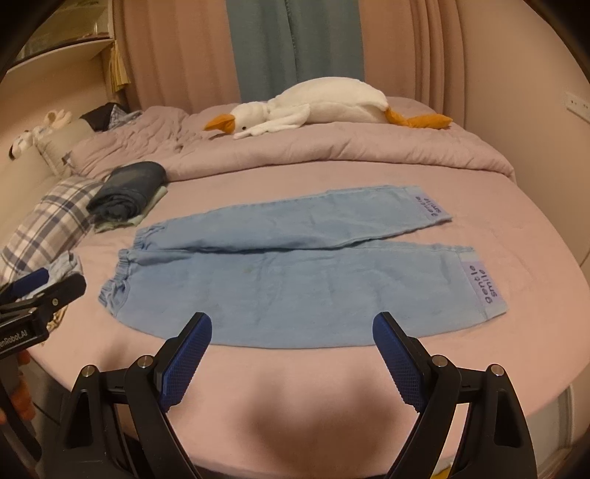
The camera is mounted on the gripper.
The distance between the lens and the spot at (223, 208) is 475mm.
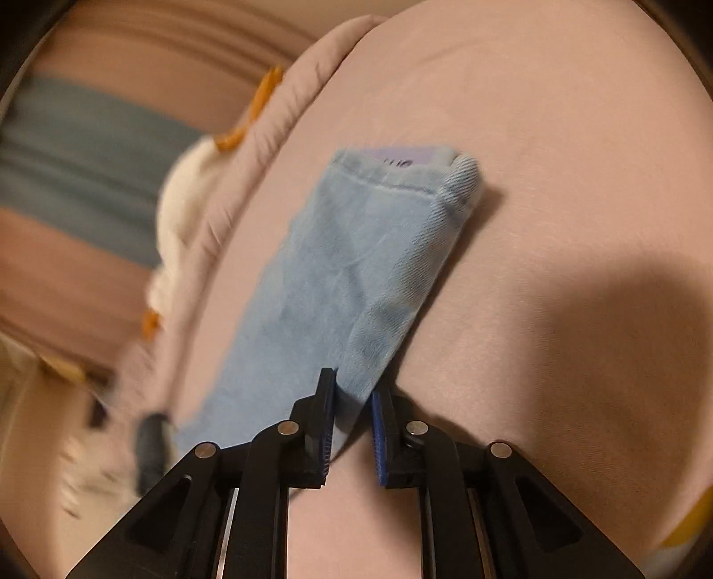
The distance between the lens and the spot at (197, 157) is 577mm.
